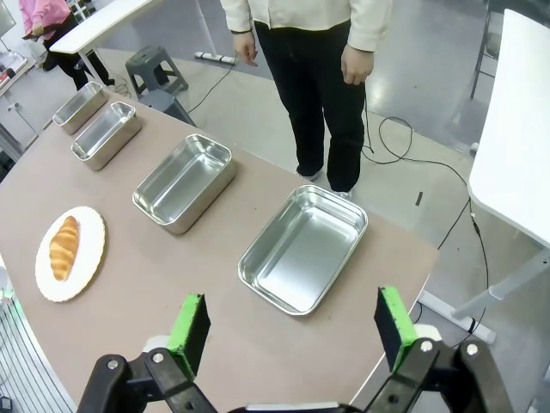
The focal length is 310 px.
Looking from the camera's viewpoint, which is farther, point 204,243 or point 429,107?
point 429,107

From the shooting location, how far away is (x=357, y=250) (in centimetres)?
47.2

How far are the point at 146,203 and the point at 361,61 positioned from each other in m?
0.651

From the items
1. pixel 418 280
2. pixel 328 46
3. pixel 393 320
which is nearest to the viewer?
pixel 393 320

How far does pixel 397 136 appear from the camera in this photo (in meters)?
1.701

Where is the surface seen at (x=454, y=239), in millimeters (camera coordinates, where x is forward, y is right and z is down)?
(1330, 865, 130)

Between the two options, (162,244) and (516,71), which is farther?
(516,71)

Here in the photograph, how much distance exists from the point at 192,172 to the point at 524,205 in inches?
25.92

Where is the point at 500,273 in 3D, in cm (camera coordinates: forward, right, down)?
(118.9, 107.5, 28.9)

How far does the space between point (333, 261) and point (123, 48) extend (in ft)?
12.924

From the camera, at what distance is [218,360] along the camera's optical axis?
0.420 metres

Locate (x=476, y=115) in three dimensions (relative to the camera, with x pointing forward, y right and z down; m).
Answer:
(1.675, 1.323, -0.638)

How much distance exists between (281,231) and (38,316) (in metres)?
0.560

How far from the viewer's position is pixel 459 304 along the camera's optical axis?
1.179m

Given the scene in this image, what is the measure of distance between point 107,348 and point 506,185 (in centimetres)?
79.1

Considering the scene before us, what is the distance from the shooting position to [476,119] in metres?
1.664

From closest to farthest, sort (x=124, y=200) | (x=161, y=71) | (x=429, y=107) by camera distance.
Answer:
(x=124, y=200) < (x=429, y=107) < (x=161, y=71)

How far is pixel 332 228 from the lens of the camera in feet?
1.629

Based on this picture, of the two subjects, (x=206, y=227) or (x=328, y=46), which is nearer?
(x=206, y=227)

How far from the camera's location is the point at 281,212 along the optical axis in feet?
1.537

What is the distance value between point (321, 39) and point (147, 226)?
0.643m

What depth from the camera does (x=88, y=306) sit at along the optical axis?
498mm

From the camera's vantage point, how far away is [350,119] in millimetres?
1063
